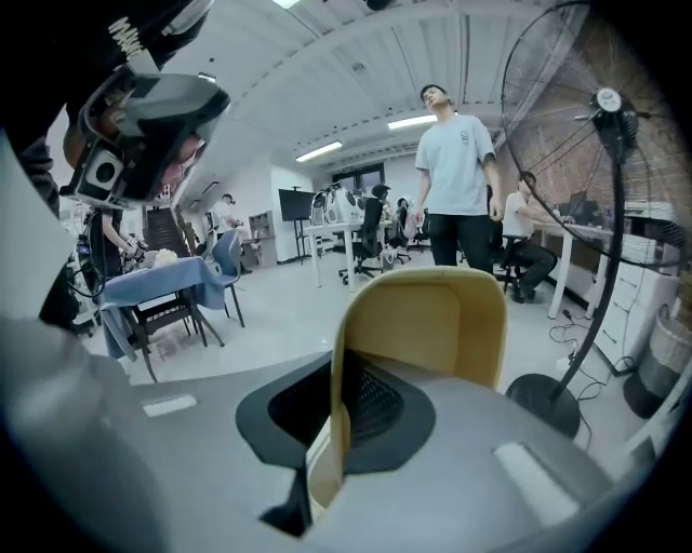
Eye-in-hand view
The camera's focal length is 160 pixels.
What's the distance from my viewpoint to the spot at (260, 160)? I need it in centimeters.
about 312.7 centimeters

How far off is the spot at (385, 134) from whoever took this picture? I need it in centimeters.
about 286.6 centimeters

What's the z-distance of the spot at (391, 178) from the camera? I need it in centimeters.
about 393.3 centimeters

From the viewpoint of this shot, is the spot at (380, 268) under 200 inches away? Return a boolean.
true

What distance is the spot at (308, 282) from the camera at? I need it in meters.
about 2.263 meters

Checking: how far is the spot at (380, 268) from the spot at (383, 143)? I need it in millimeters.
about 2918 millimeters

